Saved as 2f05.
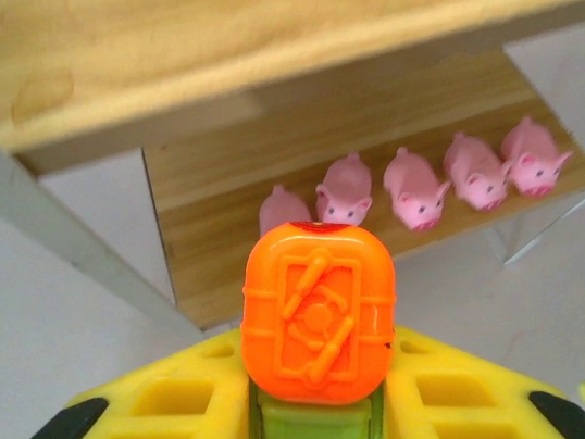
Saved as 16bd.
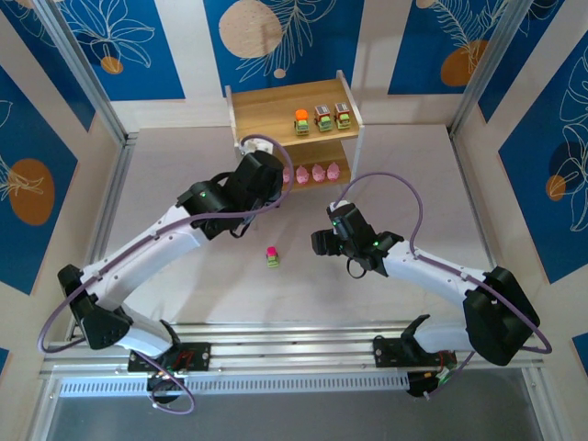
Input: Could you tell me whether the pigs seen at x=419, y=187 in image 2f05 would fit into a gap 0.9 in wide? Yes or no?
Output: no
